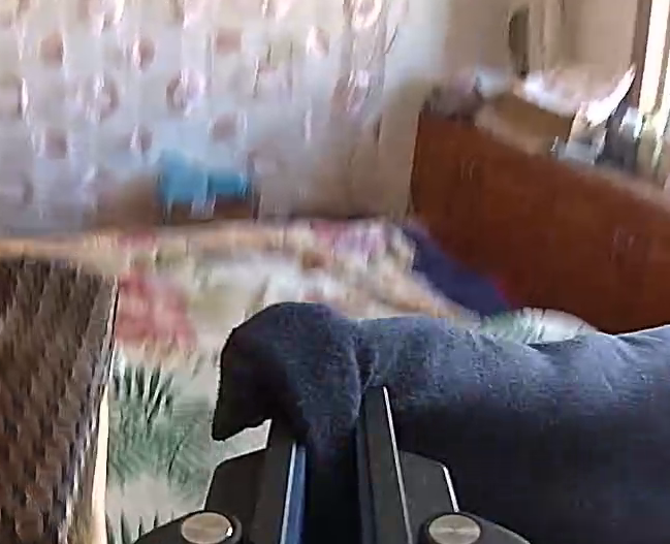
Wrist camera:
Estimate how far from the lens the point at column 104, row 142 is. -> Approx. 2026mm
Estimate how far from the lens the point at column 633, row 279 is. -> Approx. 1643mm
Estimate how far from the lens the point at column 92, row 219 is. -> Approx. 2099mm
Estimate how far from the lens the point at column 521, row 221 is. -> Approx. 2039mm
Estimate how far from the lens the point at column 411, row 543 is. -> Approx. 78mm
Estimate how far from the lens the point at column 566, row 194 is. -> Approx. 1849mm
